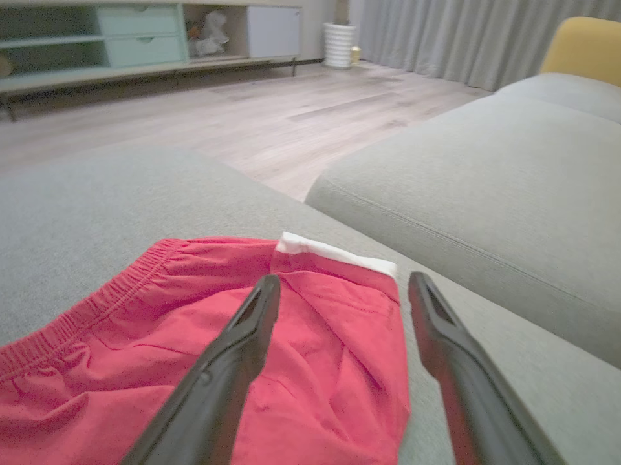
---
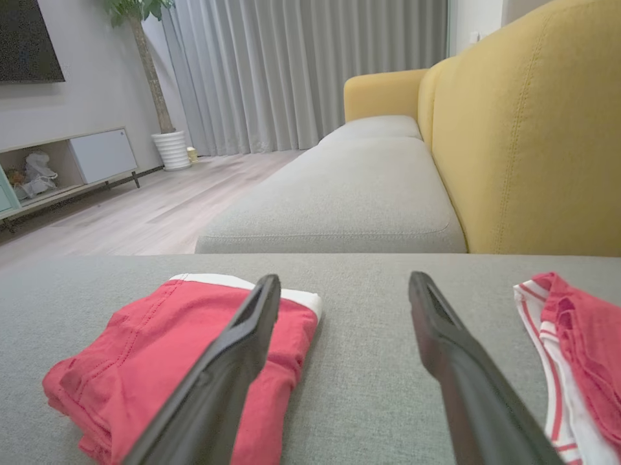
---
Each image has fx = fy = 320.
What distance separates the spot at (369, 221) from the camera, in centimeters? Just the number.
60.3
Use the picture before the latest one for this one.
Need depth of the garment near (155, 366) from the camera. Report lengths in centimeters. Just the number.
18.8
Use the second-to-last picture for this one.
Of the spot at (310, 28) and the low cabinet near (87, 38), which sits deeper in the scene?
spot at (310, 28)
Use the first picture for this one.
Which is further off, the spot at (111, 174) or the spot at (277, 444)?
spot at (111, 174)
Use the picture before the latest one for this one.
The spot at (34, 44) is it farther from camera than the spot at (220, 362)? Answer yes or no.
yes
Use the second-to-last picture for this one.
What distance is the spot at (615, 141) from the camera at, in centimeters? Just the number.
79.1
